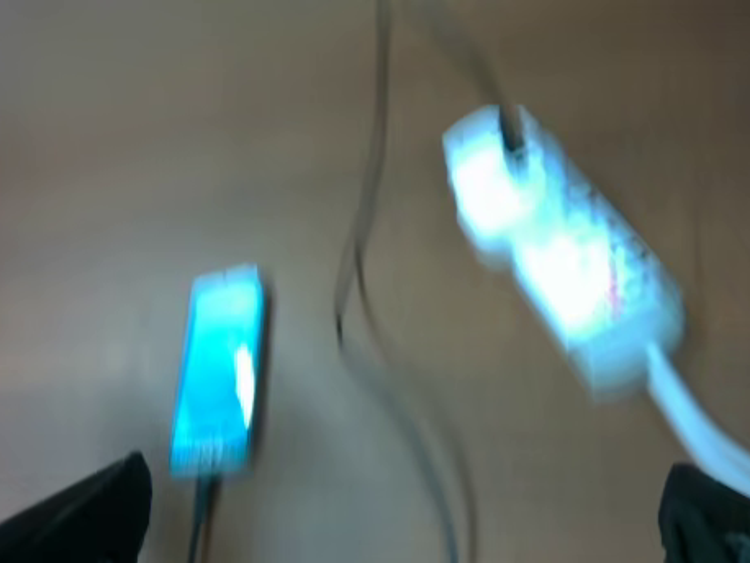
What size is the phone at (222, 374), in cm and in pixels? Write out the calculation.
True size ≈ 17.1 cm
Edges: (211, 475), (235, 267)
Apparent size = sqrt((235 - 211)^2 + (475 - 267)^2) = 209 px
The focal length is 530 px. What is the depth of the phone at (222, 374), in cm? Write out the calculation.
Distance = focal length * true size / apparent size = 530 * 17.1 / 209 = 43.4 cm
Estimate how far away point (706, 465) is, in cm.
27.9
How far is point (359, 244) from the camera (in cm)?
42.4
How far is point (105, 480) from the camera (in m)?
0.081
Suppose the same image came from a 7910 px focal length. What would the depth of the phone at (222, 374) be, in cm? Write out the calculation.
Distance = focal length * true size / apparent size = 7910 * 17.1 / 209 = 647.2 cm
